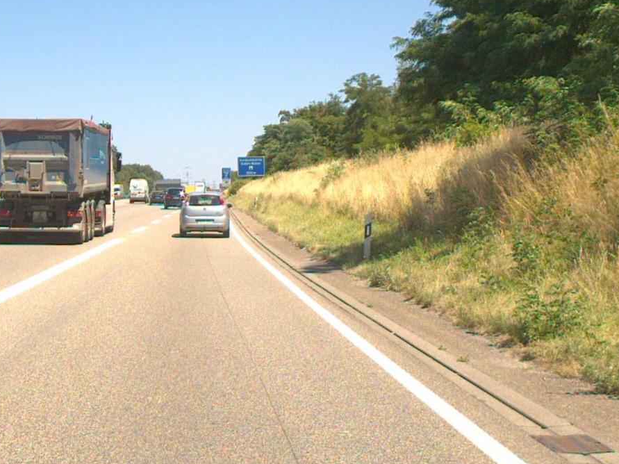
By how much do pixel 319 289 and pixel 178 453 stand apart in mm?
11447

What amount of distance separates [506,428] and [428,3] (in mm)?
40671

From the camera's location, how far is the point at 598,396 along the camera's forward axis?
8.66 meters

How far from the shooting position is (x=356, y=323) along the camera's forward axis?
524 inches

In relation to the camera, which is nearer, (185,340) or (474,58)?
(185,340)

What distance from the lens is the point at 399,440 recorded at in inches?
276

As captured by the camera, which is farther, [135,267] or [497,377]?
[135,267]

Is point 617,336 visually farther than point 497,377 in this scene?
Yes

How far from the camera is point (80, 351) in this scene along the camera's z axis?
10.3 meters

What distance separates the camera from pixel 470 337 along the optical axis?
39.5ft

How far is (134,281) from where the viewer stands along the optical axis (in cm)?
1853

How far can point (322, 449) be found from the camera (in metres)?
6.79

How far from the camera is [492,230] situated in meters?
17.0

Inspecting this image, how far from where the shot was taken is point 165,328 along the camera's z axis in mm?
12296

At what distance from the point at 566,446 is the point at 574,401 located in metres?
1.45

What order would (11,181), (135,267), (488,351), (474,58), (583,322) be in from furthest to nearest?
(474,58) → (11,181) → (135,267) → (488,351) → (583,322)

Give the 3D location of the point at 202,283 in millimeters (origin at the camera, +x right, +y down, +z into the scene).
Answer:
(-1761, 818, 18446)

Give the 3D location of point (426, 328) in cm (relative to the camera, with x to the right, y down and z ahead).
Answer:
(131, 104, 1295)

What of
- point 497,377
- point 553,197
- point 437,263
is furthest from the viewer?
point 437,263

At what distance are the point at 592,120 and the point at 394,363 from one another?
9943 mm

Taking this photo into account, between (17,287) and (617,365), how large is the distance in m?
10.9

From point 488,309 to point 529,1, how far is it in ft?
89.1

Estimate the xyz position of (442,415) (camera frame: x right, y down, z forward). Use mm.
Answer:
(888, 1185, 7788)
